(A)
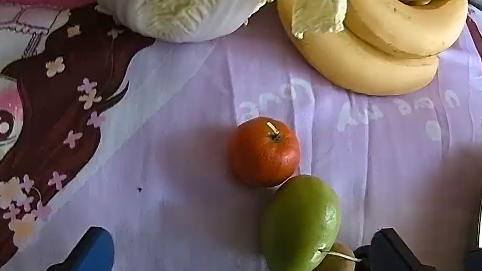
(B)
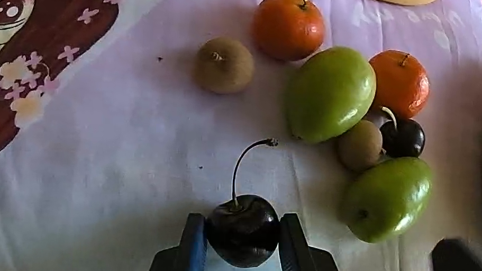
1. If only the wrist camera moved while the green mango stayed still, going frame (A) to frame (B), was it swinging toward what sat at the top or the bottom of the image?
the bottom
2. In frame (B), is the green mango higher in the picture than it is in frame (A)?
yes
